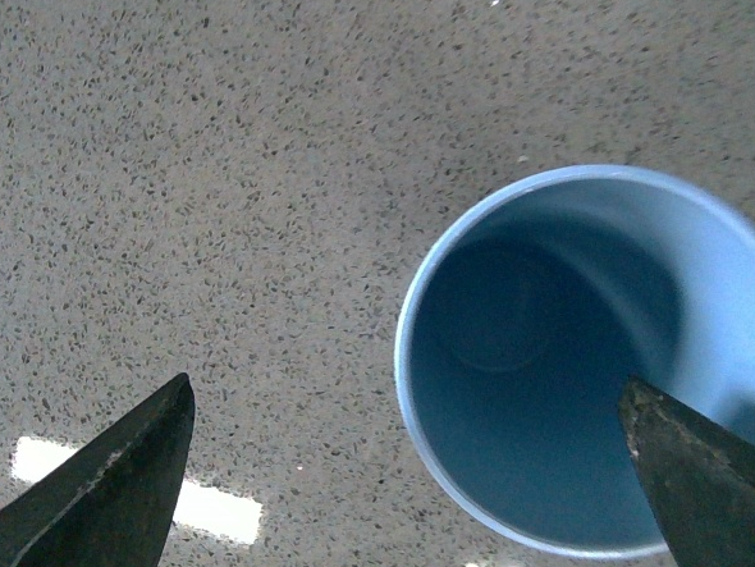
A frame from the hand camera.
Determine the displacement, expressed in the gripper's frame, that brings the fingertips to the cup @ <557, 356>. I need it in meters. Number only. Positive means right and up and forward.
(0.07, -0.05, 0.08)
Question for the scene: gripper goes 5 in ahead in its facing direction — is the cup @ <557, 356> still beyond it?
No.
